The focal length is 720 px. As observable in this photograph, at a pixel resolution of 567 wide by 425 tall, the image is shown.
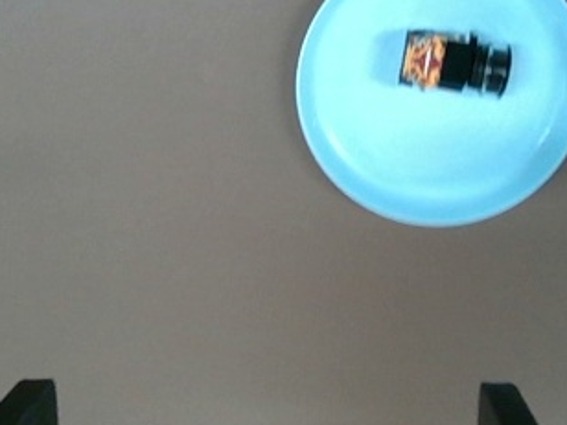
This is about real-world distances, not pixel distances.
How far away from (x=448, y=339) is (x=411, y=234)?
8.8 cm

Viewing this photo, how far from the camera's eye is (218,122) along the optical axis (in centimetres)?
49.6

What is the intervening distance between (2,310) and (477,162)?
37.8cm

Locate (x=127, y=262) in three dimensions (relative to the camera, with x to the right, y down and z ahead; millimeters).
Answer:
(-116, 36, 543)

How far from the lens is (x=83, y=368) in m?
0.58

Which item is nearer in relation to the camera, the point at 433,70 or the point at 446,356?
the point at 433,70

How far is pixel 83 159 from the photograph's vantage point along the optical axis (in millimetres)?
517

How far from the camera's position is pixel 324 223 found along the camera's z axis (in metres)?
0.51

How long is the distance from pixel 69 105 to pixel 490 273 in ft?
1.06

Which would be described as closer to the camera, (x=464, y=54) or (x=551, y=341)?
(x=464, y=54)

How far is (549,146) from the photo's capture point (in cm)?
45.9

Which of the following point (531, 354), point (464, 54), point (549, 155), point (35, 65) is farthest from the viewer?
point (531, 354)

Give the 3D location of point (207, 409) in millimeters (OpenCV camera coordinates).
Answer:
(-60, 154, 582)

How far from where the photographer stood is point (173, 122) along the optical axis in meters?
0.50

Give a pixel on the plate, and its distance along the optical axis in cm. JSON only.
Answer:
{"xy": [363, 162], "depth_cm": 48.6}

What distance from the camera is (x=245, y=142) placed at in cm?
49.8

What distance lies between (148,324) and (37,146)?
15.8cm

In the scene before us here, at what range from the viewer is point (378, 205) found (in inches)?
19.19
